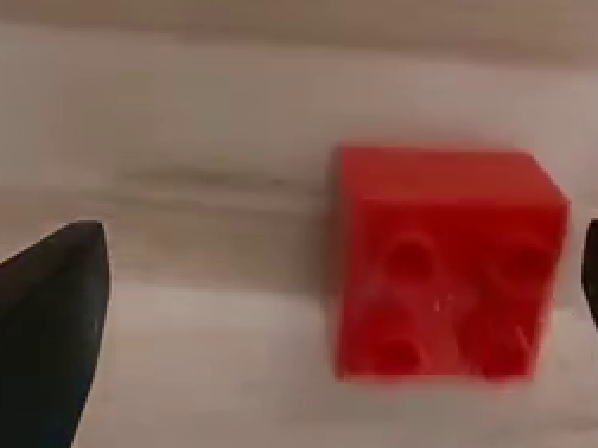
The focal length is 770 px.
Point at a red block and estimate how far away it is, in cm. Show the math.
Position in the image: (449, 214)
Endpoints: (445, 376), (453, 151)
Size in pixels = √((453 − 445)² + (376 − 151)²) = 225 px
Real size ≈ 3.5 cm
Distance = focal length × real size / size in pixels = 770 × 3.5 / 225 = 12.0 cm
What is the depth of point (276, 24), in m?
0.121
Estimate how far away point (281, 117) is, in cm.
12.6
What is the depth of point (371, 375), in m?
0.120
